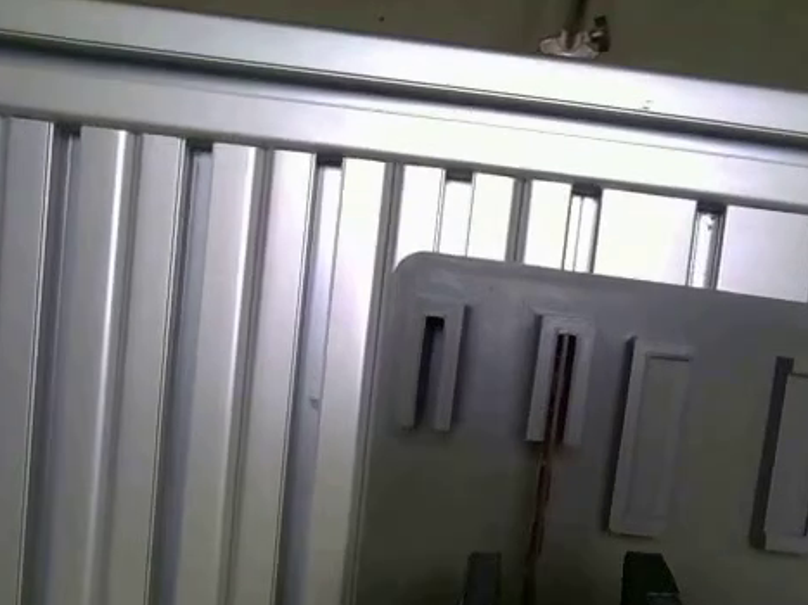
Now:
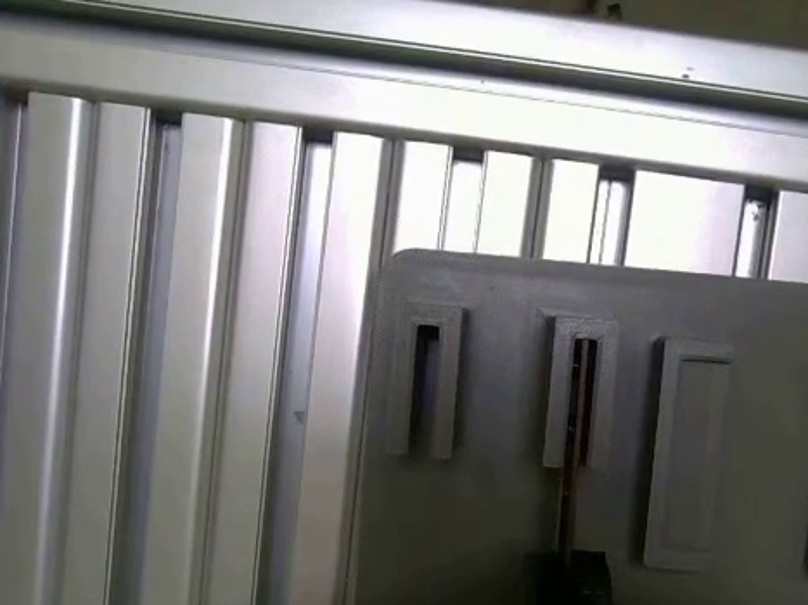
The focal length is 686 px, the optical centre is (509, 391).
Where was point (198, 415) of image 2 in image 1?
[227, 403]
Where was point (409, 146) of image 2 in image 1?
[408, 168]
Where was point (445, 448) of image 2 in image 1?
[441, 428]
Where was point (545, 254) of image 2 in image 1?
[527, 260]
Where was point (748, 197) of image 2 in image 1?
[701, 210]
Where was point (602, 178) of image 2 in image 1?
[575, 195]
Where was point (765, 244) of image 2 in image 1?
[715, 250]
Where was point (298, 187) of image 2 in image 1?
[312, 204]
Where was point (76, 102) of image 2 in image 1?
[122, 134]
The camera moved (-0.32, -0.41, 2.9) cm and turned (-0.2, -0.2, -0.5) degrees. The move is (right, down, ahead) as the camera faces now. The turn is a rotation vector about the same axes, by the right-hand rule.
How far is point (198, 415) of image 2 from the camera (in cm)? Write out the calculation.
Same point in image 1: (227, 403)
Lens distortion: small
Corrected for the turn = (227, 403) rotated by (0.2, 0.2, 0.5) degrees = (230, 398)
Shift in x = 230 − 198 = 32 px
Pixels from centre = 230 − 509 = -279 px
Depth = (focal length × move right − pixels from centre × move ahead) ÷ shift = (686 × (-0.32) − (-279) × 2.9) ÷ 32 = (-219.52 − (-809.1)) ÷ 32 = 589.58 ÷ 32 = 18.4 cm
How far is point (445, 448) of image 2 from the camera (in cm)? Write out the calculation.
Same point in image 1: (441, 428)
Lens distortion: small
Corrected for the turn = (441, 428) rotated by (0.2, 0.2, 0.5) degrees = (443, 425)
Shift in y = 425 − 448 = -23 px
Pixels from centre = 425 − 391 = 34 px
Depth = (focal length × move down − pixels from centre × move ahead) ÷ shift = (686 × (-0.41) − 34 × 2.9) ÷ (-23) = (-281.26 − 98.6) ÷ (-23) = -379.86 ÷ (-23) = 16.5 cm
